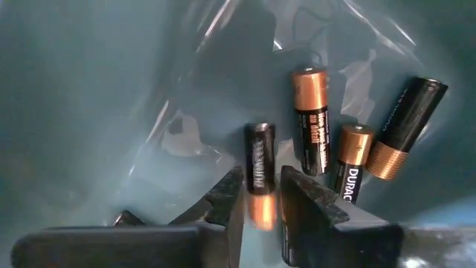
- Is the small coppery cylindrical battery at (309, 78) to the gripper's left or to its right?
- right
